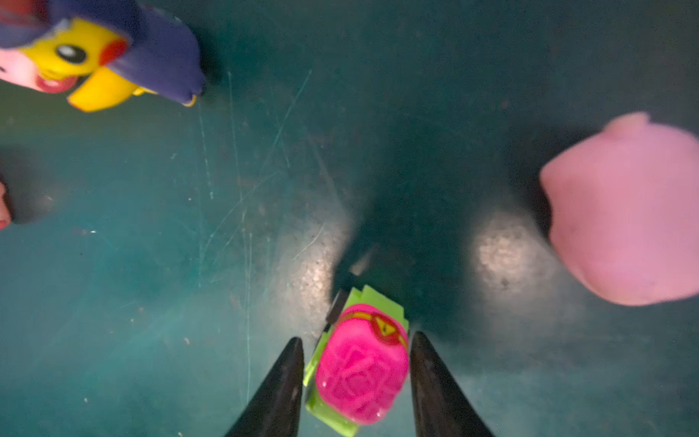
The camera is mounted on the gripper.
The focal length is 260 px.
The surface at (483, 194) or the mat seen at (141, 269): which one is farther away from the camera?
the mat seen at (141, 269)
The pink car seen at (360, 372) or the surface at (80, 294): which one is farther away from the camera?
the surface at (80, 294)
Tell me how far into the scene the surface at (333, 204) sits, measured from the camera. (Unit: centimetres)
10.2 centimetres
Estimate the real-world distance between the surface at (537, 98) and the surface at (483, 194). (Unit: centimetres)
3.1 centimetres
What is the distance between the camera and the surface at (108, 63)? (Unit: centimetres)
7.3 centimetres
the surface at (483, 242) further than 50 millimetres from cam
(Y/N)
Y
